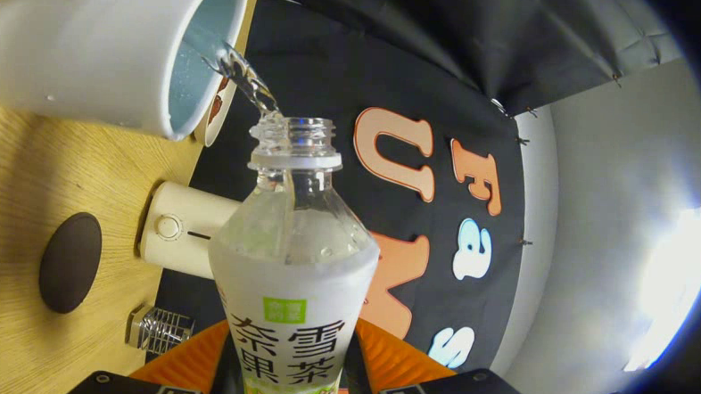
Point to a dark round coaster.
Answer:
(69, 262)

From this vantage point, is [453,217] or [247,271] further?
[453,217]

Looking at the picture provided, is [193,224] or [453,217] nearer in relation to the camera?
[193,224]

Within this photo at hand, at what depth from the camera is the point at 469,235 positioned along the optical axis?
83.1cm

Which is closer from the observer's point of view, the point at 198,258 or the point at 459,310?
the point at 198,258

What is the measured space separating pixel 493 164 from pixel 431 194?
36.4 cm

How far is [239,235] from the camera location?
0.269 ft

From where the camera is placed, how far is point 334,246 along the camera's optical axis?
85mm

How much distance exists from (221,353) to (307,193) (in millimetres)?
82

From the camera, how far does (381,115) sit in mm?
743

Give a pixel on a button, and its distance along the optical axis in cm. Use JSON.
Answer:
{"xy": [168, 226], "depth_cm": 26.8}

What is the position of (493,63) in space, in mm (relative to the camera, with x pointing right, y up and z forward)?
(530, 520, 837)

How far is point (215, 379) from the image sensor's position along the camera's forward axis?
7.5cm

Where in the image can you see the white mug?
(108, 41)

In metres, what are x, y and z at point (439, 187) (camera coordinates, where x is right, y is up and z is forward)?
(0.250, 0.029, 0.794)

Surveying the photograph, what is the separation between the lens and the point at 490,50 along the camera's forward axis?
0.773 meters

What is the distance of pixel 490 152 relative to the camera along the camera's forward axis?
0.949 meters

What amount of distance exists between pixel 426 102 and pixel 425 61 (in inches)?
7.77

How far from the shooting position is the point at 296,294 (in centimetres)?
7.8

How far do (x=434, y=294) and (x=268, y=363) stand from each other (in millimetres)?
736

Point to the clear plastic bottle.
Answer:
(292, 256)
